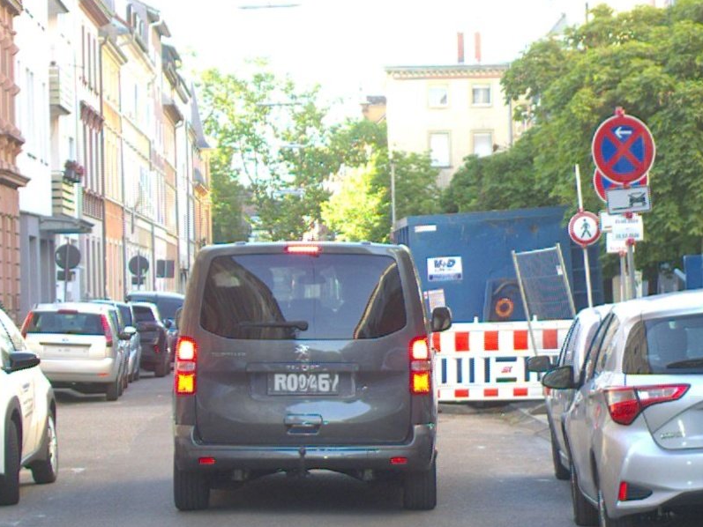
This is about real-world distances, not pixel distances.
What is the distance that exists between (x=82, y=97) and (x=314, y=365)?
2315 inches

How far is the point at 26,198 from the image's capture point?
62308 mm

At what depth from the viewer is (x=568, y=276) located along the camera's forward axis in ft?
132

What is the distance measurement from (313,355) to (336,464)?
0.75 meters

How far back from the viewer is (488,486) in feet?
78.1

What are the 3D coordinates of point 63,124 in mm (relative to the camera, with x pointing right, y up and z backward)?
(-7030, 3375, -73855)

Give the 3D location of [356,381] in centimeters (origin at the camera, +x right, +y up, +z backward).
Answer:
(3, -79, -2028)

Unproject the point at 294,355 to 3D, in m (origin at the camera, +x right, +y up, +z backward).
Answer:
(-0.39, -0.62, -20.39)

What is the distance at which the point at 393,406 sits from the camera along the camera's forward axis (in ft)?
67.0

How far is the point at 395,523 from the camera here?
65.6 feet

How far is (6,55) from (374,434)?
42099 mm

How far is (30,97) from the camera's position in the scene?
210 feet

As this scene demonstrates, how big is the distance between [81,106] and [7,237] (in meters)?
17.7

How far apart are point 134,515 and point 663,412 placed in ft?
17.3

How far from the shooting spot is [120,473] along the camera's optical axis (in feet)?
86.7

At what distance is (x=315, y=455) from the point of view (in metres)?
20.3

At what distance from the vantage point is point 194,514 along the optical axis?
21.0 metres
